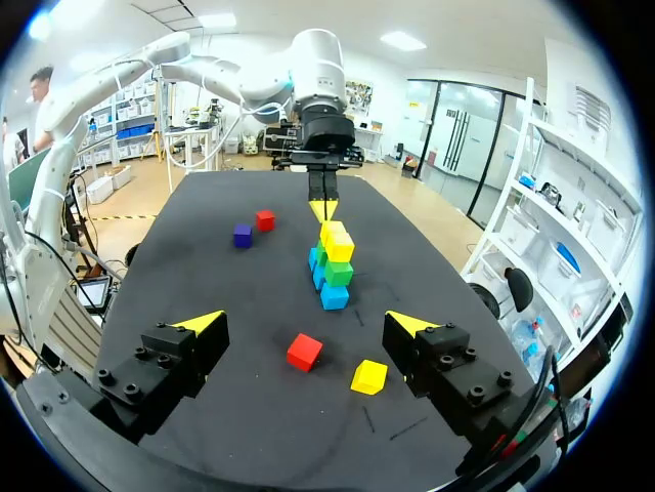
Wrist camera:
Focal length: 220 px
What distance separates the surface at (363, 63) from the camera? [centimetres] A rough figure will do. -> Relative to the camera, the surface at (363, 63) sits at a depth of 338 centimetres.
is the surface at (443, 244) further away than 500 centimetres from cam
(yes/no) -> No
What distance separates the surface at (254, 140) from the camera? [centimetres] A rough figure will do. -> Measured from the camera, the surface at (254, 140) is 355 centimetres away.
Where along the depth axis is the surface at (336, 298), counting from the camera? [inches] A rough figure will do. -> Measured from the camera, the surface at (336, 298) is 11 inches away.
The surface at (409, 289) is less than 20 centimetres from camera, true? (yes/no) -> No
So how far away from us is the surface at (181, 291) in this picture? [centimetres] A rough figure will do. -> The estimated depth of the surface at (181, 291) from the camera is 28 centimetres.
